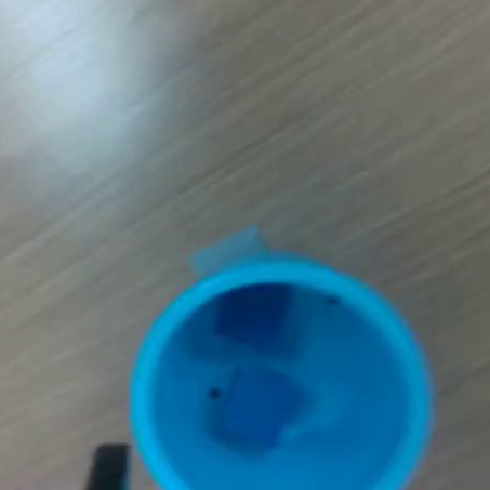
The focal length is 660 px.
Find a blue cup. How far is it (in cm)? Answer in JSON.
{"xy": [280, 376], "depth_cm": 29.4}
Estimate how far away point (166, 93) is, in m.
0.287
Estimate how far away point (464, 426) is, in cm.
29.3
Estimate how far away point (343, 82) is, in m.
0.277
